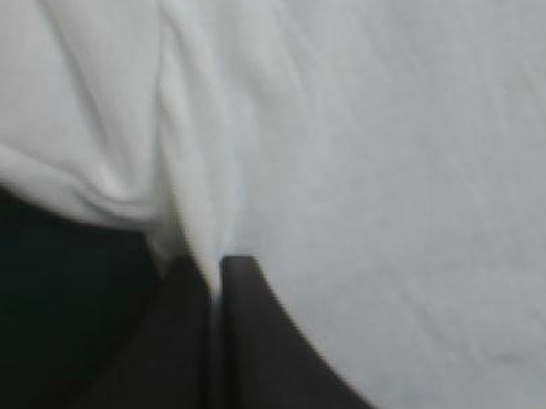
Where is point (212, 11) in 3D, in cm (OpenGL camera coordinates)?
(-1.1, 3.5, -12.0)

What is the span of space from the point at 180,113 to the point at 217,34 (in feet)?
0.05

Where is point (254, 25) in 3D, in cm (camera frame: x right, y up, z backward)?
(-0.3, 3.3, -12.3)

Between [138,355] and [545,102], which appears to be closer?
[138,355]

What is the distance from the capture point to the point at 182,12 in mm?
118

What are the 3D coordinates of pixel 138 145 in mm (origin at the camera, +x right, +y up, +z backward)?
(-23, 10, -116)

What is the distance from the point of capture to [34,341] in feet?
0.40

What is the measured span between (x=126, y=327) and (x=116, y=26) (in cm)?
5.4

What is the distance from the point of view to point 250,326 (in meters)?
0.09

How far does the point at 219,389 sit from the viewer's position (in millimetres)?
112

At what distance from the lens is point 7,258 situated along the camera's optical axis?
0.389ft

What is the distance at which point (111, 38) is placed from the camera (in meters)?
0.11

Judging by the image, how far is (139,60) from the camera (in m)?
0.11

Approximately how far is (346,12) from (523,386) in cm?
8.1

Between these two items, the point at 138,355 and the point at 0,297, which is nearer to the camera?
the point at 138,355

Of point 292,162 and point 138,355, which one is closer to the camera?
point 138,355

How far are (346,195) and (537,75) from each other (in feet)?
0.16

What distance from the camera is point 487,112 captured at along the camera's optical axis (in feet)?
0.46

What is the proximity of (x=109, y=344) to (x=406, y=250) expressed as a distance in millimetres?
59

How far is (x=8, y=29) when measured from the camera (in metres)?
0.11

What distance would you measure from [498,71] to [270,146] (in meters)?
0.05
